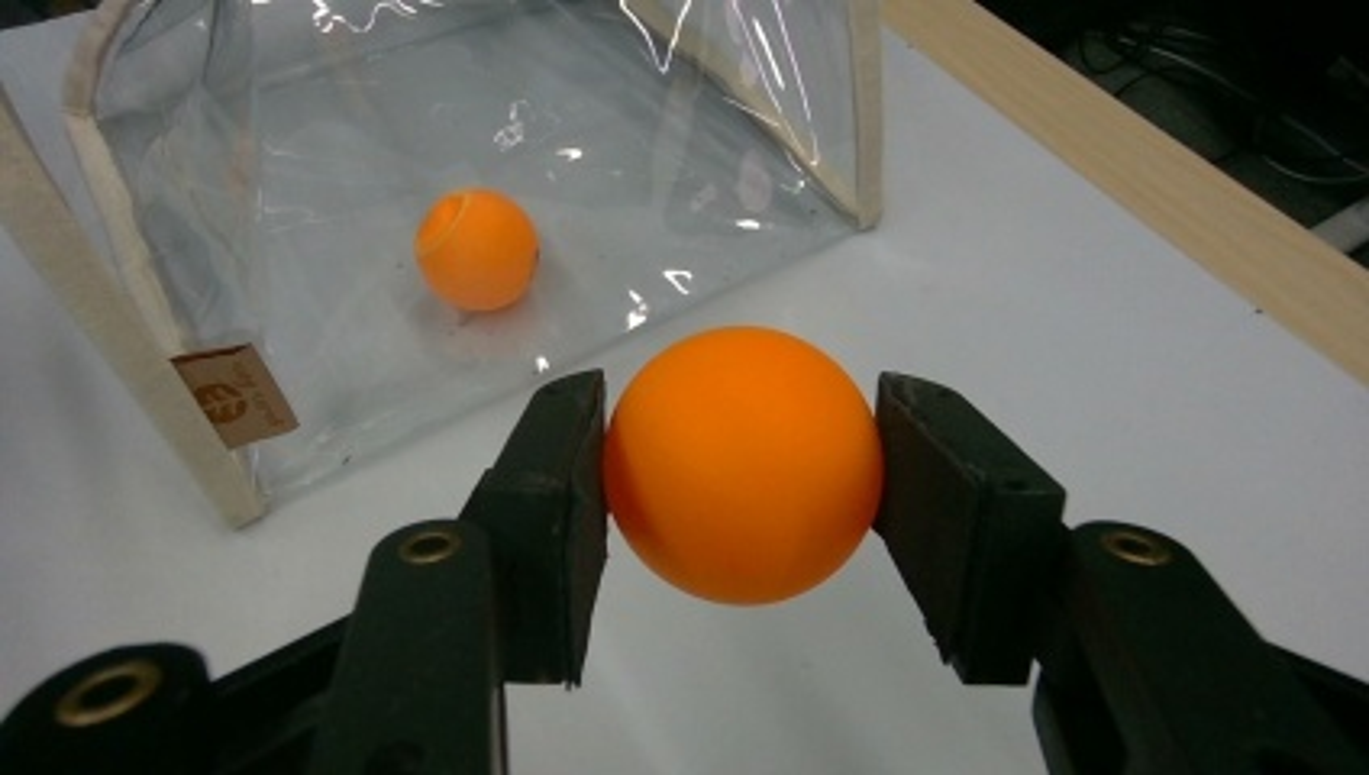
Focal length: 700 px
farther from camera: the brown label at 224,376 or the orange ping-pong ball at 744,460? The brown label
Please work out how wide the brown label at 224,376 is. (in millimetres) About 19 mm
